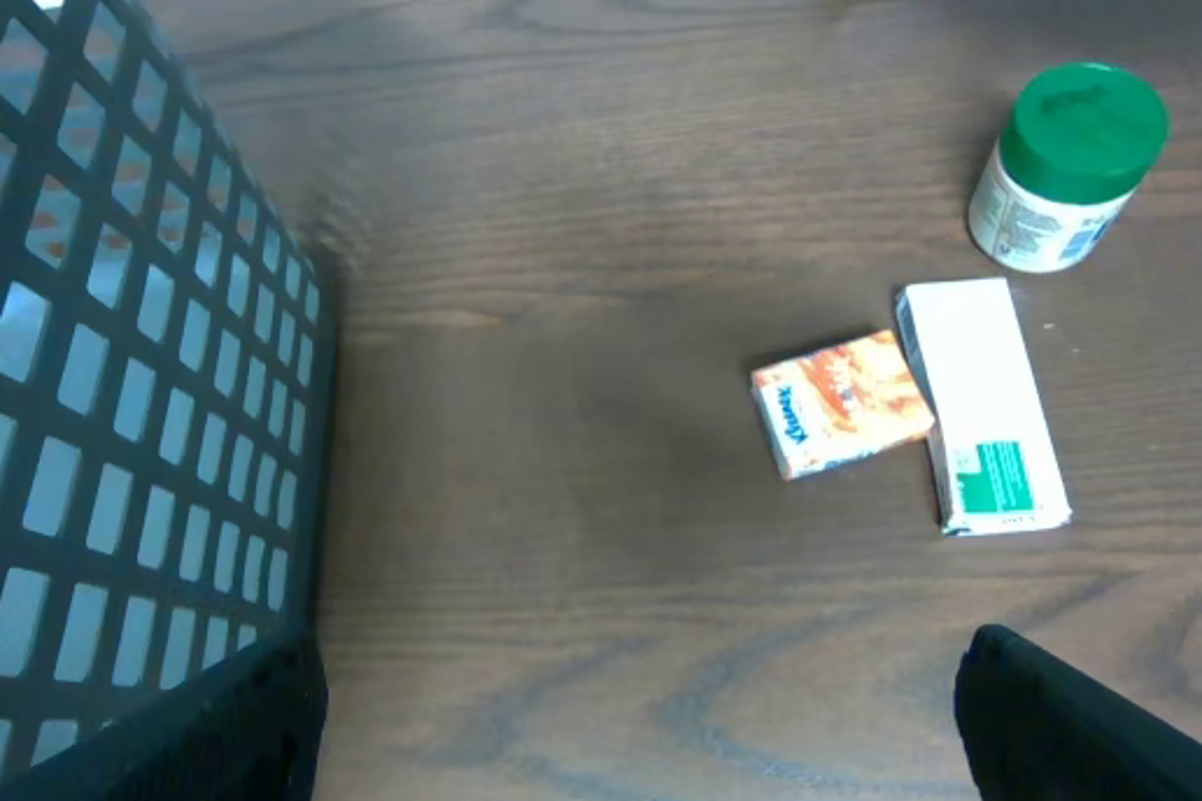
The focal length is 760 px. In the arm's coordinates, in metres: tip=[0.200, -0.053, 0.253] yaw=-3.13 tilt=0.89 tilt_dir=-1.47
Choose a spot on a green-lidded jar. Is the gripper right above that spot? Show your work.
Green-lidded jar: pixel (1086, 131)
Spot straight below the gripper: (696, 723)
Gap right in the picture: about 0.183 m
Gap up in the picture: about 0.245 m
Picture right, in the arm's axes = (cos(yaw), sin(yaw)) = (cos(-3.13), sin(-3.13)) = (-1.000, -0.012)
Picture up, in the arm's axes = (-sin(yaw), cos(yaw)) = (0.012, -1.000)
Move = gap right * picture right + gap up * picture up = 0.183 * (-1.000, -0.012) + 0.245 * (0.012, -1.000) = (-0.180, -0.247) m
Target = tip + move = (0.200, -0.053) + (-0.180, -0.247) = (0.020, -0.300) m
Length of the move = sqrt((-0.180)^2 + (-0.247)^2) = 0.306 m
Lined up (within 0.02 m)? 0.306 >= 0.02, so no
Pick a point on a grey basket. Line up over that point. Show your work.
Grey basket: pixel (112, 296)
Spot straight below the gripper: (696, 723)
Gap right in the picture: about -0.178 m
Gap up in the picture: about 0.118 m
Picture right, in the arm's axes = (cos(yaw), sin(yaw)) = (cos(-3.13), sin(-3.13)) = (-1.000, -0.012)
Picture up, in the arm's axes = (-sin(yaw), cos(yaw)) = (0.012, -1.000)
Move = gap right * picture right + gap up * picture up = -0.178 * (-1.000, -0.012) + 0.118 * (0.012, -1.000) = (0.179, -0.116) m
Target = tip + move = (0.200, -0.053) + (0.179, -0.116) = (0.379, -0.169) m
Length of the move = sqrt(0.179^2 + (-0.116)^2) = 0.213 m
Already lined up (within 0.02 m)? 0.213 >= 0.02, so no
